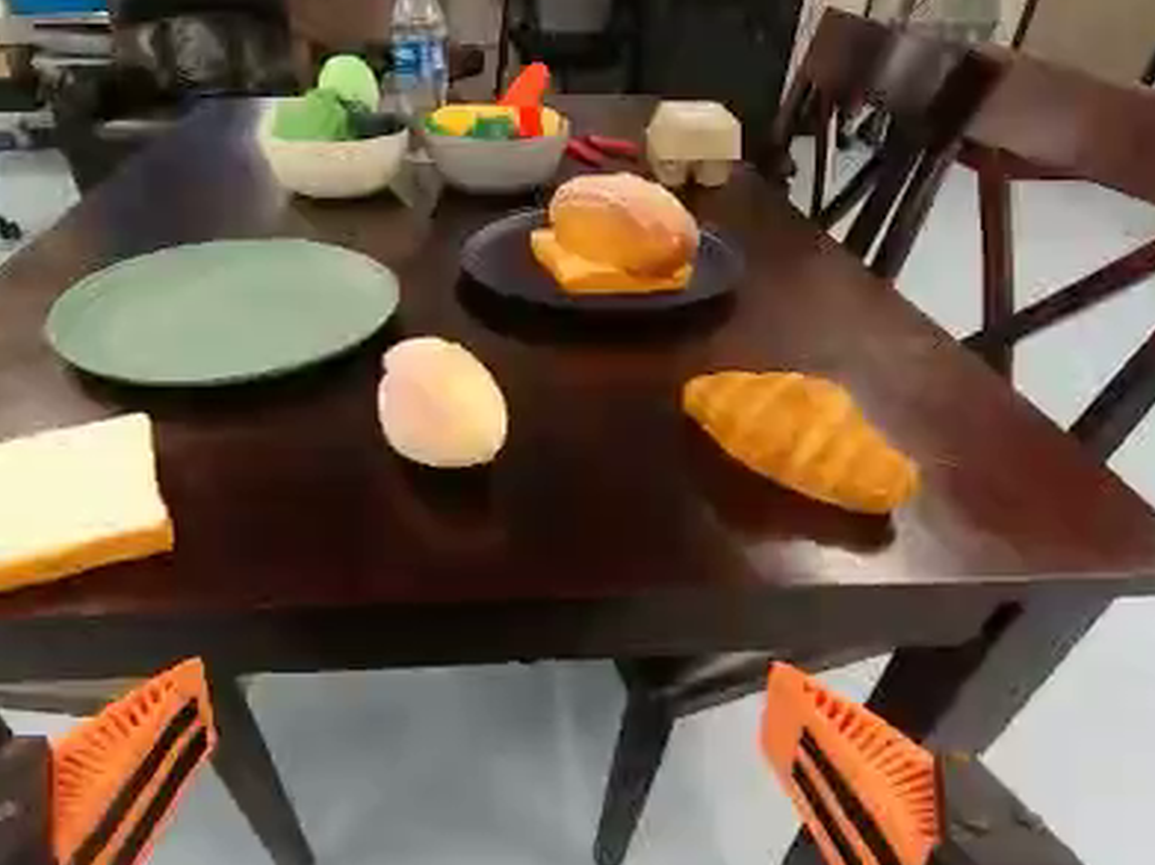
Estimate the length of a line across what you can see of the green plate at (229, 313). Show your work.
Physical span ≈ 24.8 cm
Endpoints: (45, 322), (396, 305)
Apparent span = sqrt((396 - 45)^2 + (322 - 305)^2) = 351 px
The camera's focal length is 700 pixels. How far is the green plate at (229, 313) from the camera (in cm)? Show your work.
Distance = focal length * physical span / apparent span = 700 * 24.8 / 351 = 49.5 cm
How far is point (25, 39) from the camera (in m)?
3.047
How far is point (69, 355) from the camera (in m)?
0.463
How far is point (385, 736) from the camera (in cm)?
106.1
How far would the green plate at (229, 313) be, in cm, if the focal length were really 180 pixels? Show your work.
Distance = focal length * physical span / apparent span = 180 * 24.8 / 351 = 12.7 cm
